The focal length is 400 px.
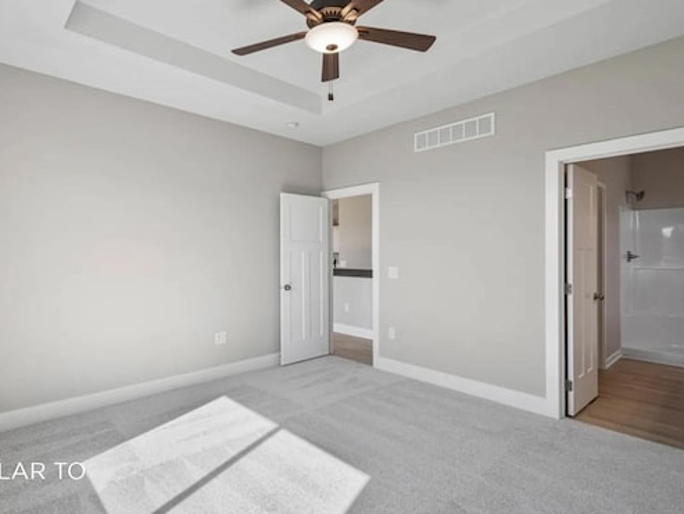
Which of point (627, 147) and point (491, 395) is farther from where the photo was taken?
point (491, 395)

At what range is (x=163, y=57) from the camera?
2863 mm

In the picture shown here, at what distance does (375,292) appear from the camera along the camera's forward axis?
183 inches

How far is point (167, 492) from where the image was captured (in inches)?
83.4

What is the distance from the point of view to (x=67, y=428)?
2823 millimetres

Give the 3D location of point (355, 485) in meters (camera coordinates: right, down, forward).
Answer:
(0.07, 1.27, 2.28)

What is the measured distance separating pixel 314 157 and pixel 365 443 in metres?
3.54

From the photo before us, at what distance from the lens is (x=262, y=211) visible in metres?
4.57

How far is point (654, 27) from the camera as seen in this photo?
2.71m

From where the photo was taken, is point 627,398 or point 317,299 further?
point 317,299

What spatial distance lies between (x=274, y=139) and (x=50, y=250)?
8.63ft

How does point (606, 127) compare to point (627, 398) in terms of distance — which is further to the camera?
point (627, 398)

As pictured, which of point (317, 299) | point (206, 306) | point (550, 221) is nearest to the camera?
point (550, 221)

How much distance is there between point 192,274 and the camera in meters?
3.92

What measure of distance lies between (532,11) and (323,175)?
301cm

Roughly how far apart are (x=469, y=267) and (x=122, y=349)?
3.23 metres

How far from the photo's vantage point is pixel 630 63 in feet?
9.95

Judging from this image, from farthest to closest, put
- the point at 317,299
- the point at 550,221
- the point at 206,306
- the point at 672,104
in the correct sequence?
the point at 317,299, the point at 206,306, the point at 550,221, the point at 672,104

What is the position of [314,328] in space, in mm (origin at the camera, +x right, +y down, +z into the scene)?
(-367, 885, 5019)

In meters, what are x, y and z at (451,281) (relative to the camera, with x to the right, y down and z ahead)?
(1.04, 0.23, 4.03)

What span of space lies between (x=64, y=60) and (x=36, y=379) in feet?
7.91

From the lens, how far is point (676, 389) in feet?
13.8

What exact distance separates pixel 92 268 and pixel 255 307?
5.79ft
